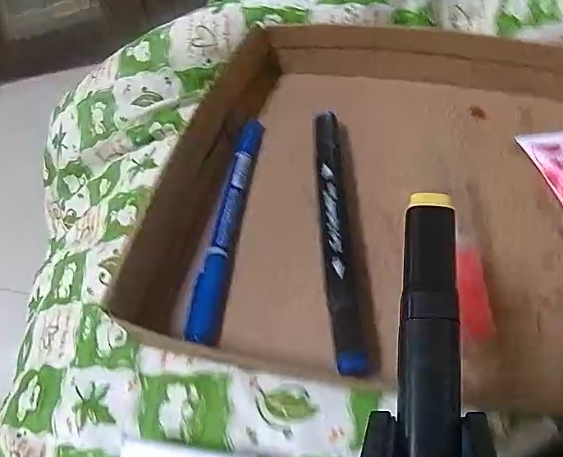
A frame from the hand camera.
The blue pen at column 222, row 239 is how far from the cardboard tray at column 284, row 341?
6.1 cm
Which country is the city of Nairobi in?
Kenya
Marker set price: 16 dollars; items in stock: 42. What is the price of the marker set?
16 dollars
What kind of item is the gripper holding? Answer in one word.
Marker
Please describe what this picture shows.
A shallow brown cardboard box sits on green and white patterned fabric. Inside it are a blue pen or marker, a black one with a blue end, and some pink or red items at the right. In front, the gripper has a black marker with a yellow end.
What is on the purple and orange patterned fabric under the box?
The fabric is actually green and white.
